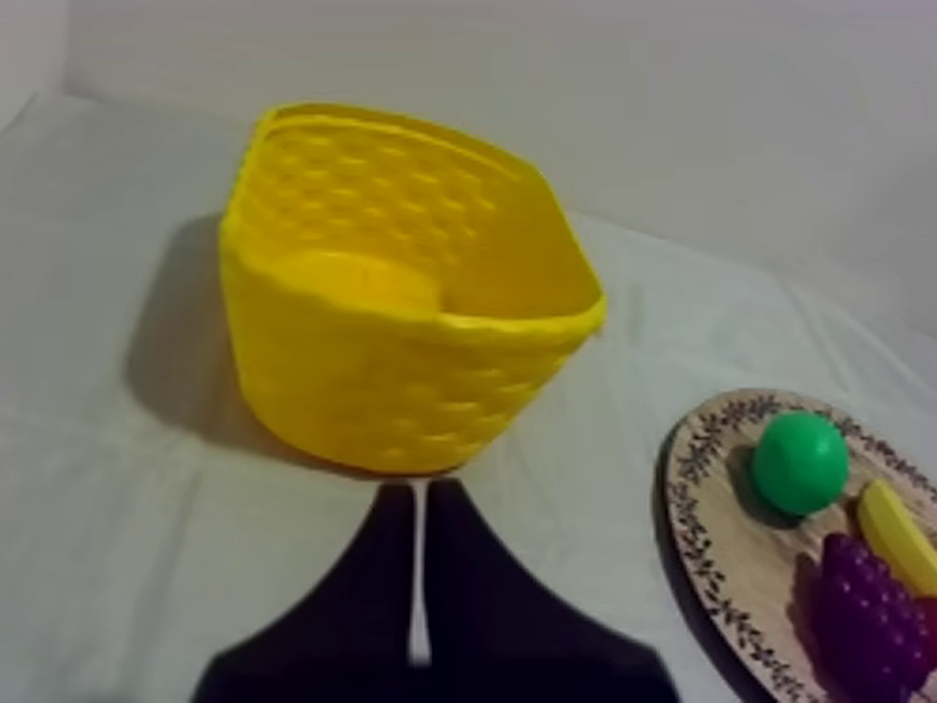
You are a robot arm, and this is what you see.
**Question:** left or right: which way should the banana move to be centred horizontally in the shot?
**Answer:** left

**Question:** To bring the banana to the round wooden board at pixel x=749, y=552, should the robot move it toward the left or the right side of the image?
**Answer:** left

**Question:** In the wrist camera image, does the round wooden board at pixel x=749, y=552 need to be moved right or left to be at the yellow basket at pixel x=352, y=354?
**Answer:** left

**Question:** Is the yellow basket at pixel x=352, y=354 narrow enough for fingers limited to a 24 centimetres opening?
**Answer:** Yes

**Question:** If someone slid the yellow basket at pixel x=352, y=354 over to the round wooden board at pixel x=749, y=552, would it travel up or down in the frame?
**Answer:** down

